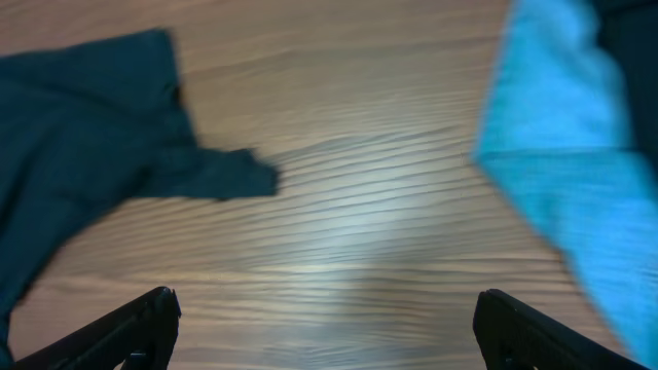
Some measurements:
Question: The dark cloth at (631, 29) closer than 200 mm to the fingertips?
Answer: No.

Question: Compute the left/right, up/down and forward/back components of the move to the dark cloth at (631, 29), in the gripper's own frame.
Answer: Right: 251 mm; up: 74 mm; forward: 233 mm.

